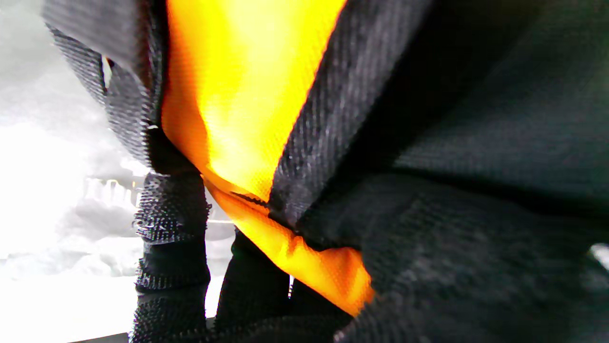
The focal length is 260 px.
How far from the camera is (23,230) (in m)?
0.491

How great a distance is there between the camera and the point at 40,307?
576 mm

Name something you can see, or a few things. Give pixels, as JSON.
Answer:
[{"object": "orange fabric", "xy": [238, 95]}]

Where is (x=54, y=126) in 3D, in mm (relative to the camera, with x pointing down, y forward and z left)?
(-80, 428, 407)

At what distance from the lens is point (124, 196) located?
528mm

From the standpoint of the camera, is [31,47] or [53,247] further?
[53,247]

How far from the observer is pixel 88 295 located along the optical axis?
1.963ft

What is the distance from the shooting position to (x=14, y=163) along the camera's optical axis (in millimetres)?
431

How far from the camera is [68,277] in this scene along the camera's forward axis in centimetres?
56.6

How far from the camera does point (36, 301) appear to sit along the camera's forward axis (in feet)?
1.858

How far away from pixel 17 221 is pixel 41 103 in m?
0.245

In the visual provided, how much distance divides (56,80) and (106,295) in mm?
492

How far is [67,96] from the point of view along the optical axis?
41.4cm

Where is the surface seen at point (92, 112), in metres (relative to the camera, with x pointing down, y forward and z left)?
(-0.105, 0.440, 0.352)

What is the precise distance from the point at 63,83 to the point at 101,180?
186 mm

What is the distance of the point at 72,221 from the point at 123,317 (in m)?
0.302

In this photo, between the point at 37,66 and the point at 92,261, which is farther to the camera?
the point at 92,261
